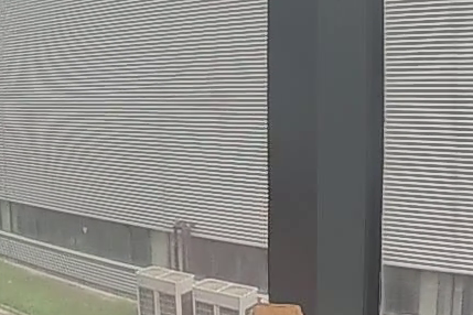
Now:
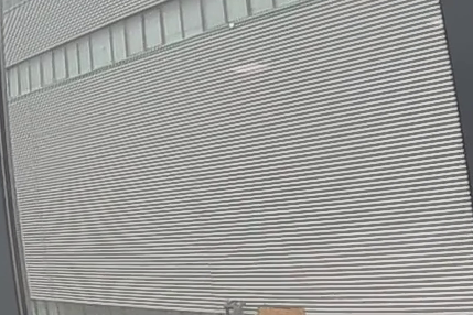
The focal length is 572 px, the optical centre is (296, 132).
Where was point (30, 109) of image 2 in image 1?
out of view
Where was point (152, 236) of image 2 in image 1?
[6, 178]
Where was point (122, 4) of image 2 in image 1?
out of view
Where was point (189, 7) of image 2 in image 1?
out of view
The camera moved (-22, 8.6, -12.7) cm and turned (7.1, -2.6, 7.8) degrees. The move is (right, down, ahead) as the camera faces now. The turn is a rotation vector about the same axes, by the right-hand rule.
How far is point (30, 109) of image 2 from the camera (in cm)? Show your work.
In image 1: out of view, so can't triangulate
Depth by eye: about 155.5 cm
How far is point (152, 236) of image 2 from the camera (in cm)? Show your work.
In image 1: (6, 178)
Lens distortion: too large to triangulate
Depth by eye: about 129.6 cm
